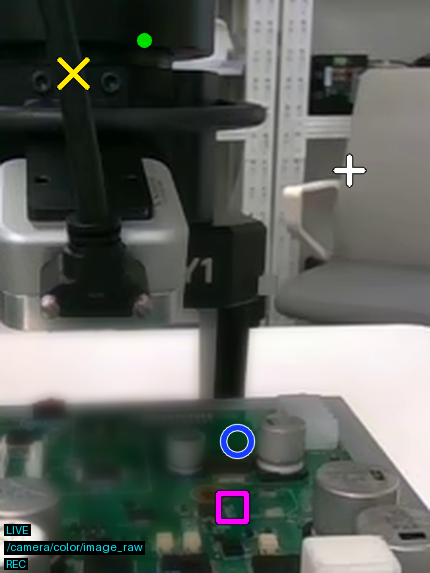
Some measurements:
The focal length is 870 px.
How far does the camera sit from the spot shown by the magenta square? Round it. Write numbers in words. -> Twenty centimetres
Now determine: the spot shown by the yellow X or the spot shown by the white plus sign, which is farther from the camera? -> The spot shown by the white plus sign
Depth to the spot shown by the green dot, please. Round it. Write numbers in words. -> Twenty-four centimetres
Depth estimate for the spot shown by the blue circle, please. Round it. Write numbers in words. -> Twenty-four centimetres
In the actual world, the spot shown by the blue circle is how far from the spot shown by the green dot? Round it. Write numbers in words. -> Eleven centimetres
